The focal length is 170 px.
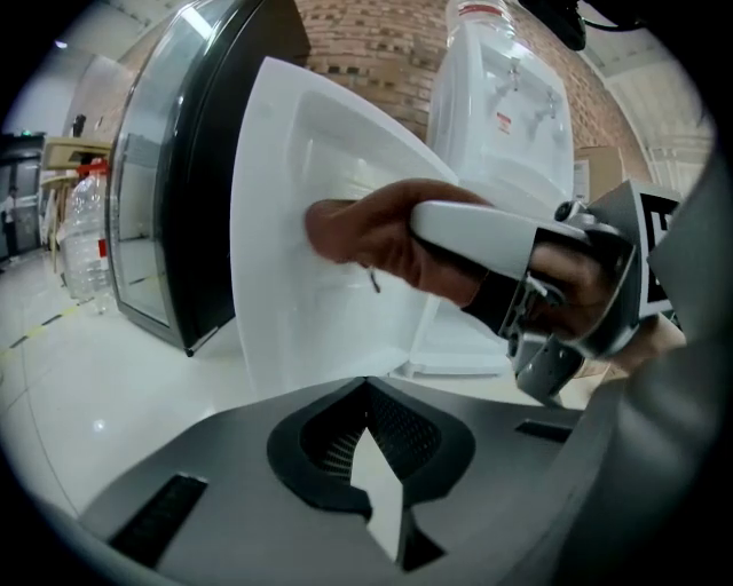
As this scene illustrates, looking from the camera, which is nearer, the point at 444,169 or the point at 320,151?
the point at 320,151

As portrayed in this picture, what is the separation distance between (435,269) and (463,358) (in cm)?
35.4

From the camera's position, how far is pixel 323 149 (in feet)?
0.40

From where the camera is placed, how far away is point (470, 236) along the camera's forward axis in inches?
3.28

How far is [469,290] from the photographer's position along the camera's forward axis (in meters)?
0.10

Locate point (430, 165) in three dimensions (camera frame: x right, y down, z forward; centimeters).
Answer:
(7.6, -15.3, 17.3)

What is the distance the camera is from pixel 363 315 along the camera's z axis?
0.25 meters

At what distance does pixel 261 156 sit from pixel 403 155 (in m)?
0.14

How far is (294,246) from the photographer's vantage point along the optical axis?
0.466ft

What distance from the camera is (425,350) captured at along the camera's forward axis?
0.36 metres

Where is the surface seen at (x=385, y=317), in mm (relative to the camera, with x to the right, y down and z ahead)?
(31, 42, 288)

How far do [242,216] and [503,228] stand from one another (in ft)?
0.47

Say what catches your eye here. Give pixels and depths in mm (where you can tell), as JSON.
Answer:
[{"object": "dark glass-fronted cabinet", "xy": [172, 172]}, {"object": "door panel", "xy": [299, 308], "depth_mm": 170}, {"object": "cloth", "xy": [367, 235], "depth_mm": 116}]

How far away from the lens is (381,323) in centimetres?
28.7

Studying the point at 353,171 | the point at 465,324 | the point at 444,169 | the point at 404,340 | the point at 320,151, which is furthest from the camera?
the point at 465,324

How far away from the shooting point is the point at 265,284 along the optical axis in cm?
11.0

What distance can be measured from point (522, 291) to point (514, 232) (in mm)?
37

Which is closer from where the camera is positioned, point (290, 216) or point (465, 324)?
point (290, 216)
